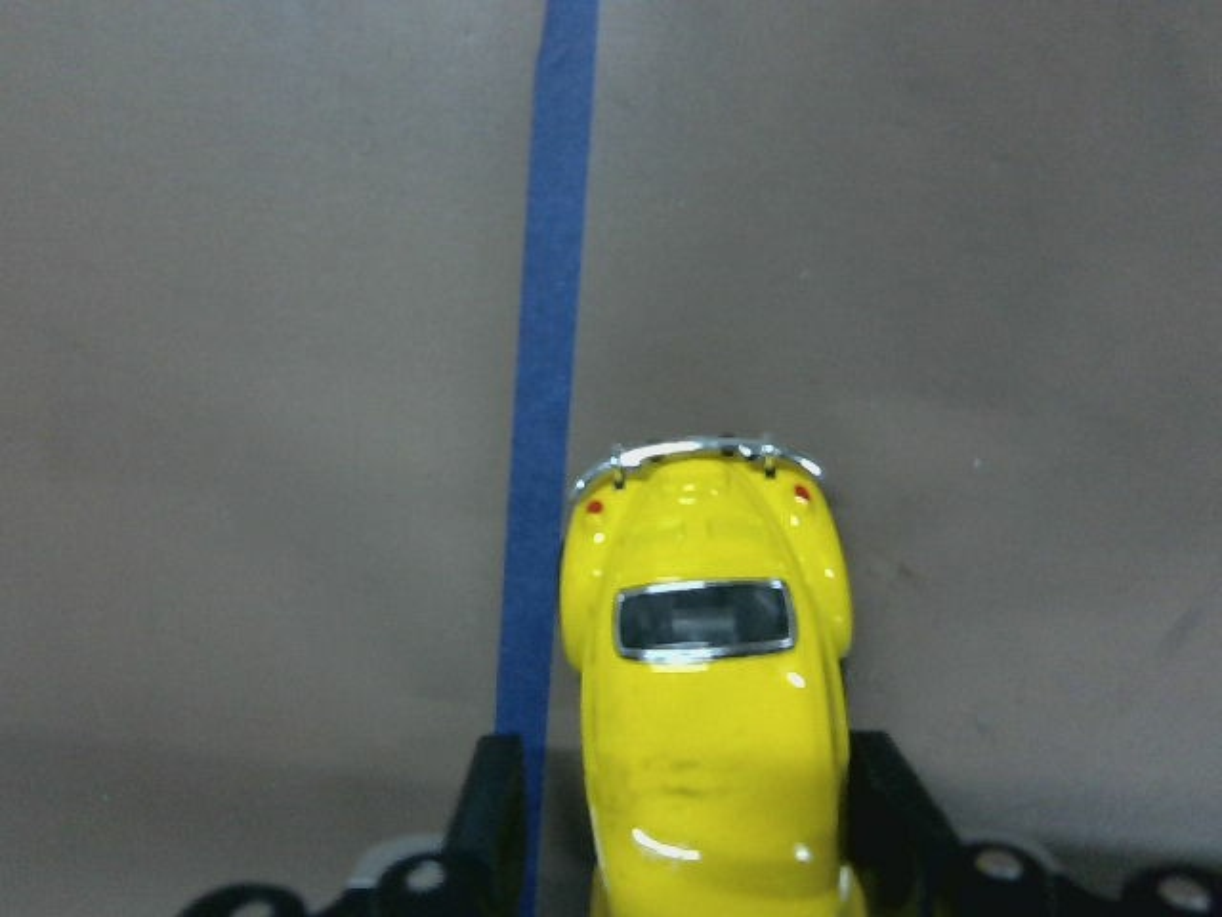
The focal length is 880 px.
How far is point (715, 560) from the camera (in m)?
0.136
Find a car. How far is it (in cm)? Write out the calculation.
Pixel: (707, 606)
Edges: (582, 684), (841, 674)
Apparent span = √((841 - 582)² + (684 - 674)²) = 259 px
Physical span ≈ 4.0 cm
Distance = focal length × physical span / apparent span = 880 × 4.0 / 259 = 13.6 cm
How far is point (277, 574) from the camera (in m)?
0.171
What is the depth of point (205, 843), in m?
0.182
